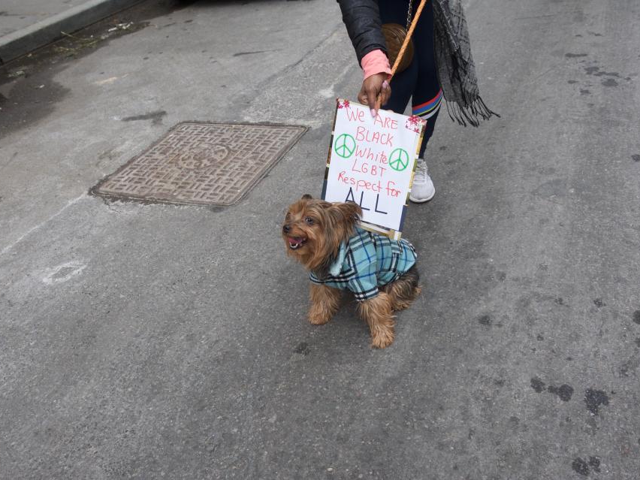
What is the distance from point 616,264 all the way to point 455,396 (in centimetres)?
140

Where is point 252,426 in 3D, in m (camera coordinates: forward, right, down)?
(2.45, -0.32, 0.88)

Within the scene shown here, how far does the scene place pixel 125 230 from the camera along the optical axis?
398 cm

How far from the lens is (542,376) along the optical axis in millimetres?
2478

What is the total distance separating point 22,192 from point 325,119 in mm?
2859

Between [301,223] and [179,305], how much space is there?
1281mm

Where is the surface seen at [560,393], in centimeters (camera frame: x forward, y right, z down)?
(239, 111, 71)

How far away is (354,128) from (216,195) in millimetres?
1811

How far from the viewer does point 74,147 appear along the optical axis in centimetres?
529

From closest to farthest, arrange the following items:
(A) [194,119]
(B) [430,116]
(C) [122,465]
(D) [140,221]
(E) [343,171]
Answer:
1. (C) [122,465]
2. (E) [343,171]
3. (B) [430,116]
4. (D) [140,221]
5. (A) [194,119]

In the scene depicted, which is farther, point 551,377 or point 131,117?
point 131,117

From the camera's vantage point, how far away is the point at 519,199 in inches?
148

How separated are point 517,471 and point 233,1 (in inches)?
381

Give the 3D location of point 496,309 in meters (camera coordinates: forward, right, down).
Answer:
(2.87, 0.98, 0.39)

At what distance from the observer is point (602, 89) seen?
199 inches

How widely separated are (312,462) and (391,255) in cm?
110

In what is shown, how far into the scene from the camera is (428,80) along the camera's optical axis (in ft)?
10.6

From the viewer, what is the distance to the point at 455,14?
2.84m

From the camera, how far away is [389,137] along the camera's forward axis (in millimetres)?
2670

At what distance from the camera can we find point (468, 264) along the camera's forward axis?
10.6ft

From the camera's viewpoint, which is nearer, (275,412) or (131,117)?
(275,412)

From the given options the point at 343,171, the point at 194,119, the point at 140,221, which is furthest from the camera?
the point at 194,119
